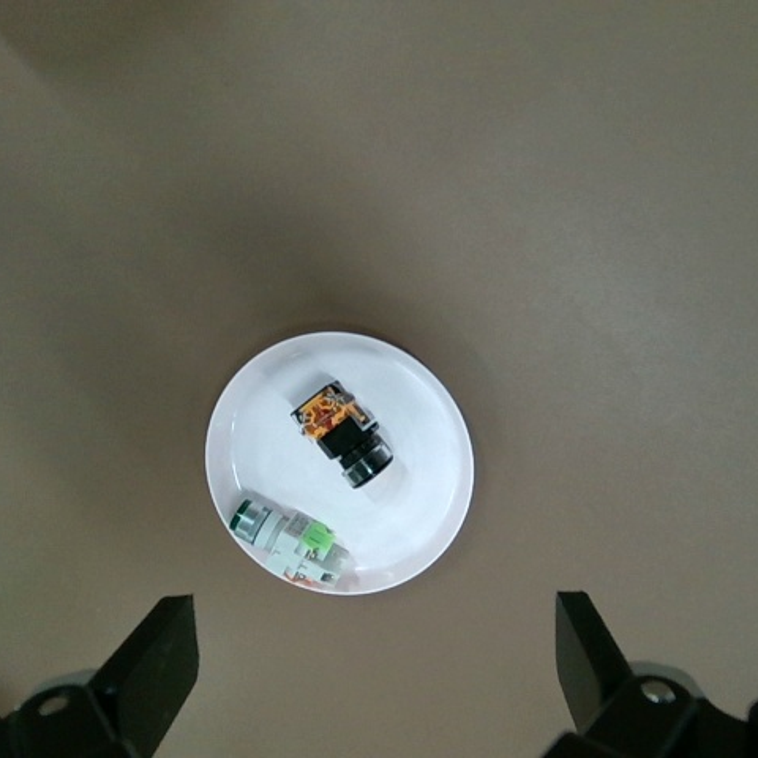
The gap between the jaw tips and the small white plate @ 419,425 is about 25.1 cm.
The gripper-frame move from the fingertips to the orange switch @ 338,431 is 3.7 cm to the left, 0.1 cm up and 23.1 cm forward.
